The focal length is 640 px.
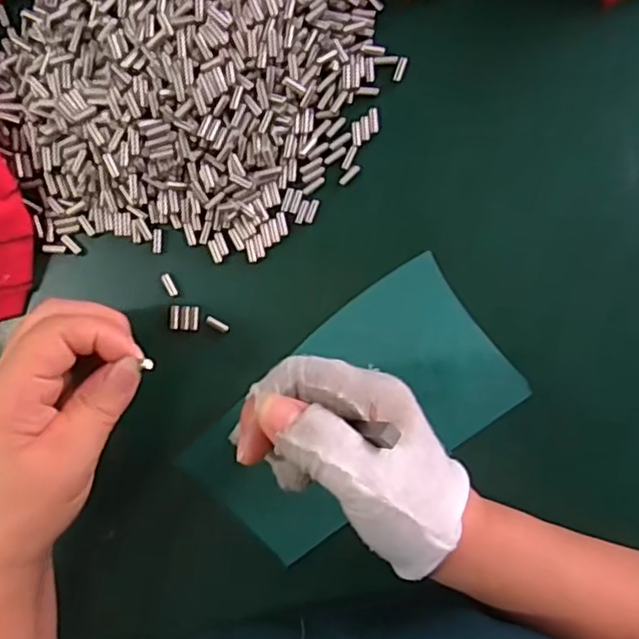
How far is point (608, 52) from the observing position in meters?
0.359

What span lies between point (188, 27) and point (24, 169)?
122 mm

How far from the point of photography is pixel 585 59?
0.362 meters

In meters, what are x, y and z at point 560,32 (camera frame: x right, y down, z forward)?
(0.136, -0.159, 0.363)

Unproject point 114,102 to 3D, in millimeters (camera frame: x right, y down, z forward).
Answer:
(-108, -114, 363)

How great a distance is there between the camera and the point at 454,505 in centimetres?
27.0

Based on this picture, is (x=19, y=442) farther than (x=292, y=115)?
No

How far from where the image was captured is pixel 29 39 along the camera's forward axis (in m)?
0.382

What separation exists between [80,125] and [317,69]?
5.19 inches

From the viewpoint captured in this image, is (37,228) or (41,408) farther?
(37,228)

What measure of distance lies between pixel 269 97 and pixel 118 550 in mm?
272

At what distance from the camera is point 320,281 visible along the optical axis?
367mm

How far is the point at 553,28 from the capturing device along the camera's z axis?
1.191 feet

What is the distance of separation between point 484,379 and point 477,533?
9.8cm

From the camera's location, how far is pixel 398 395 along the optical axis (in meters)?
0.275

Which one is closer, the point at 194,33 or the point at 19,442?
the point at 19,442

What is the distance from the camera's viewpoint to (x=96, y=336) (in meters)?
0.309

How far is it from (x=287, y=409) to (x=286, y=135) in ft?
0.572

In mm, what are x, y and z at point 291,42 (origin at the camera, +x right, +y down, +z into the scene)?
(-13, -146, 357)

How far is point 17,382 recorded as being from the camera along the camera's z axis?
29.7 cm

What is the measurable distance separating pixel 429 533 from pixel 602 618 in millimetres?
96
